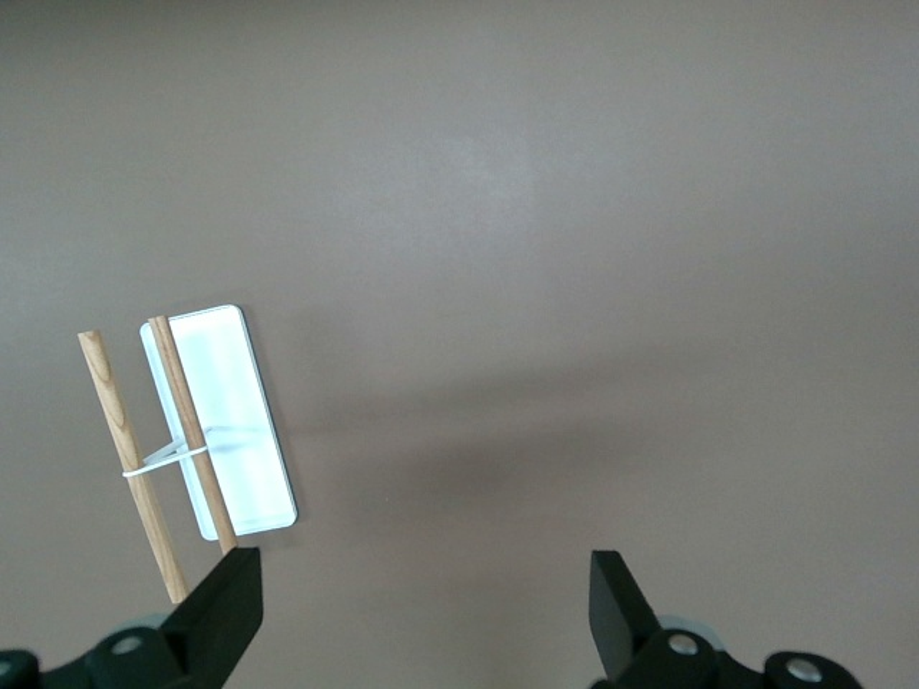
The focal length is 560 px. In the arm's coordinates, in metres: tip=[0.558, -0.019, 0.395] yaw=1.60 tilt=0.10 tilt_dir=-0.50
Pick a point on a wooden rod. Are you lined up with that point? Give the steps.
Wooden rod: at (91, 340)
Where the gripper would land: (473, 343)
Offset right in the picture ≈ -0.296 m
Offset up in the picture ≈ 0.028 m
Picture right, in the arm's axes = (cos(yaw), sin(yaw)) = (cos(1.60), sin(1.60)) = (-0.029, 1.000)
Picture up, in the arm's axes = (-sin(yaw), cos(yaw)) = (-1.000, -0.029)
Move = offset right · picture right + offset up · picture up = -0.296 · (-0.029, 1.000) + 0.028 · (-1.000, -0.029) = (-0.019, -0.297) m
New position = tip + move = (0.558, -0.019) + (-0.019, -0.297) = (0.539, -0.316) m
Distance to move = √((-0.019)² + (-0.297)²) = 0.298 m
Lined up (within 0.02 m)? 0.298 ≥ 0.02, so no
